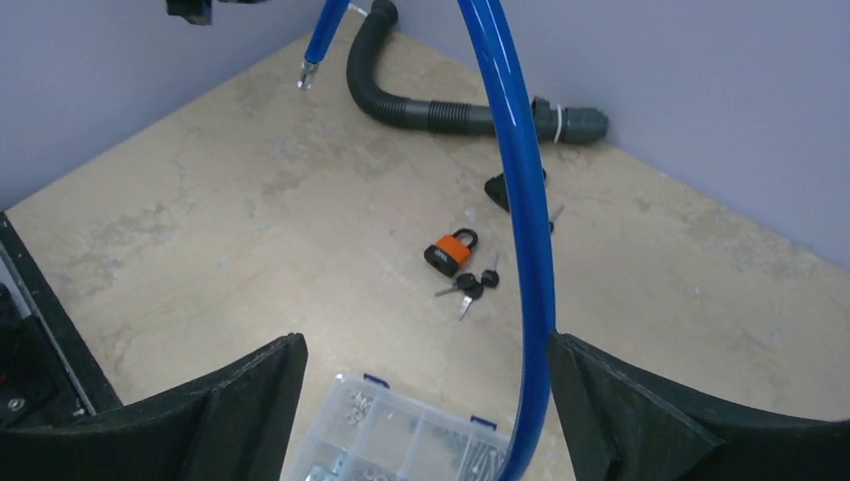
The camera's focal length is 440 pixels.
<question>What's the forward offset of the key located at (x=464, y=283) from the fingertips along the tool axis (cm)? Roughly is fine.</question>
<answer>29 cm.</answer>
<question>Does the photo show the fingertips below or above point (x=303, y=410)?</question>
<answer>Above.</answer>
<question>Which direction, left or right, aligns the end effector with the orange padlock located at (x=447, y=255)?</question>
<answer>Right.</answer>
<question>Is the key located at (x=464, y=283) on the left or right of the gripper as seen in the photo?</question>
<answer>Right.</answer>
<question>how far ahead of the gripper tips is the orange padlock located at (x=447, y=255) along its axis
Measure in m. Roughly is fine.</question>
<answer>0.31 m.</answer>
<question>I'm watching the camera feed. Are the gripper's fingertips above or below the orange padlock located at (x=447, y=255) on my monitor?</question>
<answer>Below.</answer>
